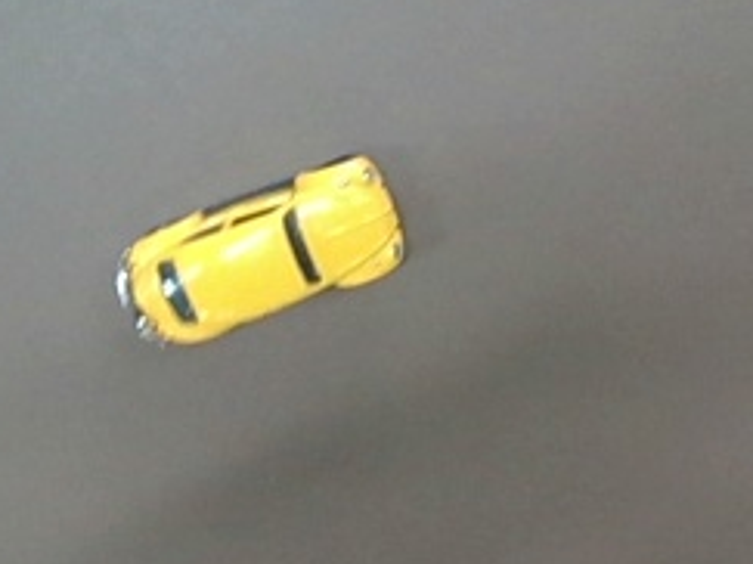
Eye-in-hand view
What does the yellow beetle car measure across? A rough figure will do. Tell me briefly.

The span of the yellow beetle car from edge to edge is 5 cm.

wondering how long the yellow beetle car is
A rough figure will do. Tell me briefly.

From one end to the other, the yellow beetle car is roughly 11 cm.

